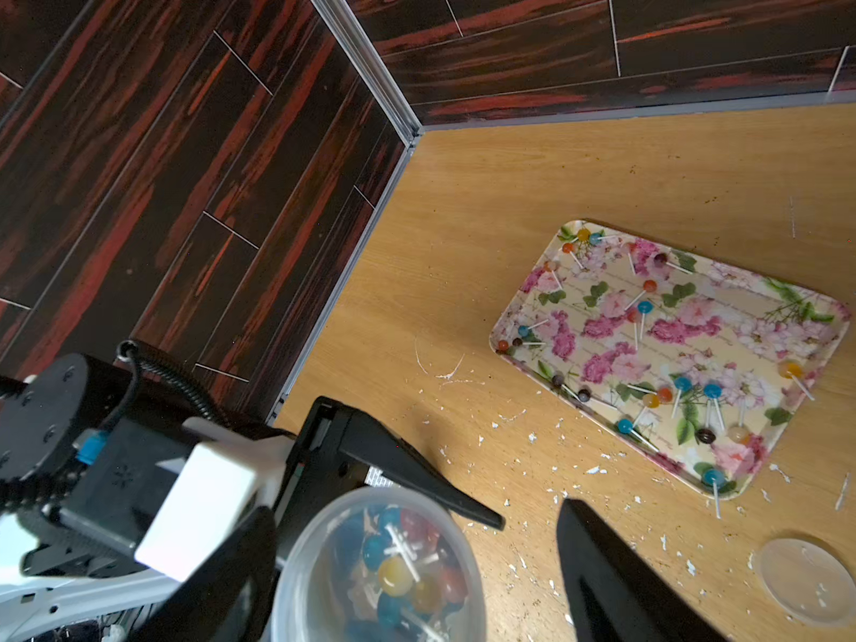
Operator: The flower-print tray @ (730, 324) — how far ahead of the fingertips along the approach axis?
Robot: Approximately 0.277 m.
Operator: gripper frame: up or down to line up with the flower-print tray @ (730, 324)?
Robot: Down.
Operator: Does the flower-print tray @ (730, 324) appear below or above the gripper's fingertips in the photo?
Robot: Above.
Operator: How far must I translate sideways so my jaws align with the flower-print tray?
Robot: Right: 0.335 m.
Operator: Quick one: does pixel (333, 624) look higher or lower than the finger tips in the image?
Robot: Lower.
